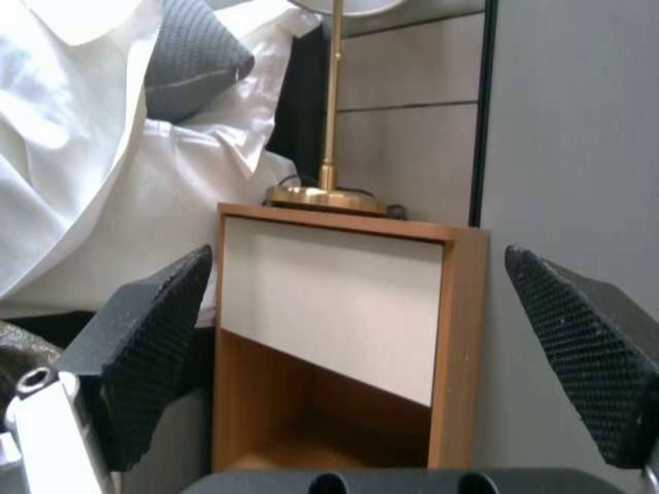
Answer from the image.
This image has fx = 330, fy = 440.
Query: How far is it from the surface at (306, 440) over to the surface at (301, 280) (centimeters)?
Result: 41.7 centimeters
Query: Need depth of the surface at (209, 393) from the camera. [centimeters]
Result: 61.5 centimeters
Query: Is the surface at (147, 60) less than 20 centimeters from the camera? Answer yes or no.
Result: no
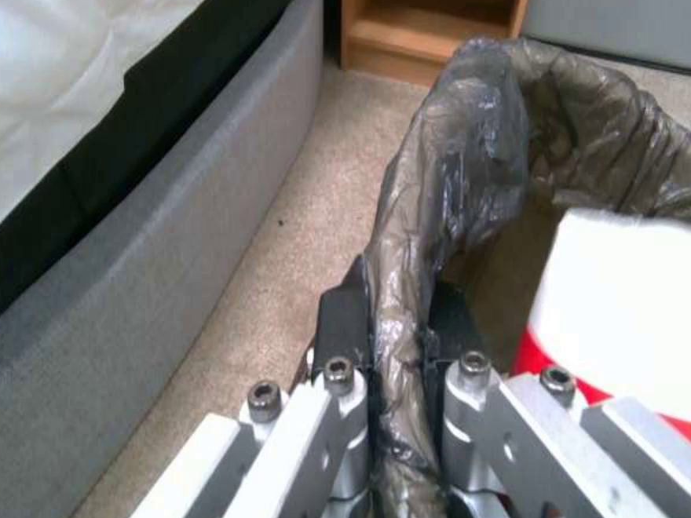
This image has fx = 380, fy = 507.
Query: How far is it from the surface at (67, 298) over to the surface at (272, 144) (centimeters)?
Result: 35.1 centimeters
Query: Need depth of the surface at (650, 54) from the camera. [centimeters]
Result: 95.9 centimeters
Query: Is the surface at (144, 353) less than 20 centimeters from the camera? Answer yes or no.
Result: no
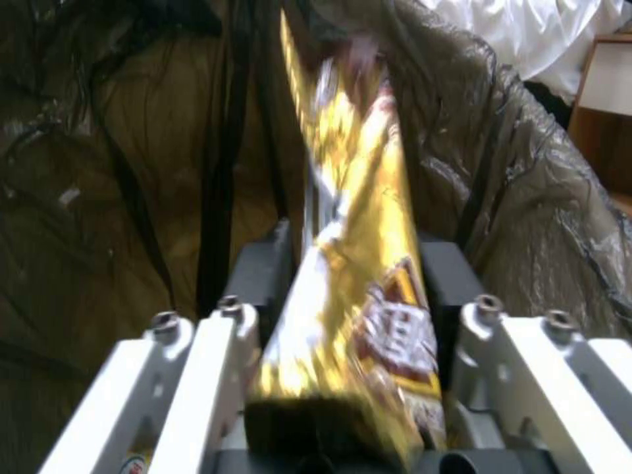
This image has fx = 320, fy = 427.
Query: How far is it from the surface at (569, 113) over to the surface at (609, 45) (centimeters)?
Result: 16.9 centimeters
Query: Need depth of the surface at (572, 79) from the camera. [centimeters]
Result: 102.5 centimeters
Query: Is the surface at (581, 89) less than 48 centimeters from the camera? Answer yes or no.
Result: no
